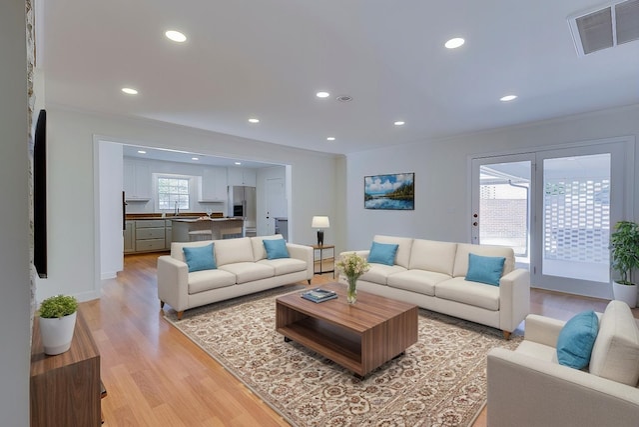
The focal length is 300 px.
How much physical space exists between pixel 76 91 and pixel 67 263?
2.11 m

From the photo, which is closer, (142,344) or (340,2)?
(340,2)

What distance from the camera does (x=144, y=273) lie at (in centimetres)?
564

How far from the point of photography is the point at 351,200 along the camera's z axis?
7059 millimetres

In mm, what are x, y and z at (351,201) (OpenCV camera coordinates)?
(757, -280, 7059)

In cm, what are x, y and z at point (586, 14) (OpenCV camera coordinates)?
(167, -124, 189)

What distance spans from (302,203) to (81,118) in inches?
159

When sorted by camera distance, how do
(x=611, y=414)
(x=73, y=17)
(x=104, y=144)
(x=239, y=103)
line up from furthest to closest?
(x=104, y=144), (x=239, y=103), (x=73, y=17), (x=611, y=414)

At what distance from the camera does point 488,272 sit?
3.29m

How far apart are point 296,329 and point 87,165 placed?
3.48 meters

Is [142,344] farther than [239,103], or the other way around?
[239,103]

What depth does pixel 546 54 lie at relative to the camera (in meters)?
2.40

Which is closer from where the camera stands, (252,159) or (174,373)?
(174,373)

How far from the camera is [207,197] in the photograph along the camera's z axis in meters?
9.25

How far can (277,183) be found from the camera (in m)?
9.53

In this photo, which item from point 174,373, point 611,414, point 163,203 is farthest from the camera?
point 163,203

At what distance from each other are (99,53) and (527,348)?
3762 mm

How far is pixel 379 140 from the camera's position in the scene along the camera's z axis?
18.6 ft

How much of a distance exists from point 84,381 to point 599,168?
18.8 ft

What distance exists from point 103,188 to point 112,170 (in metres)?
0.36

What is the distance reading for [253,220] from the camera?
33.3 feet

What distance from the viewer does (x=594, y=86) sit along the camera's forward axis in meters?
3.07

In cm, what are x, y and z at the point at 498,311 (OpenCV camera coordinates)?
(174, 95, 293)
